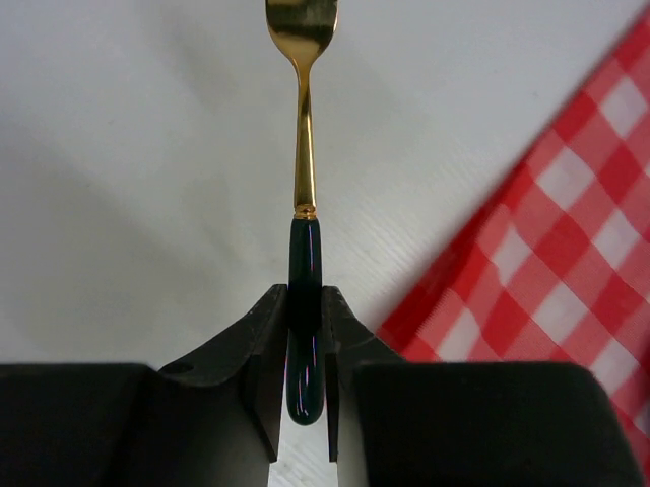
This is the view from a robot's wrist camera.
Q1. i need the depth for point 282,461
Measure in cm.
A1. 22.4 centimetres.

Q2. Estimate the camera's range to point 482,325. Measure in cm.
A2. 23.5 centimetres from the camera.

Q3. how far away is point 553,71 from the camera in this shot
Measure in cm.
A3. It's roughly 24.8 centimetres from the lens.

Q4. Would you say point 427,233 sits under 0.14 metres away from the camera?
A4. No

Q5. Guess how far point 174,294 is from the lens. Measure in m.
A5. Point 174,294 sits about 0.209 metres away.

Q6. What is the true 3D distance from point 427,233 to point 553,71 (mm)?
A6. I get 133 millimetres.

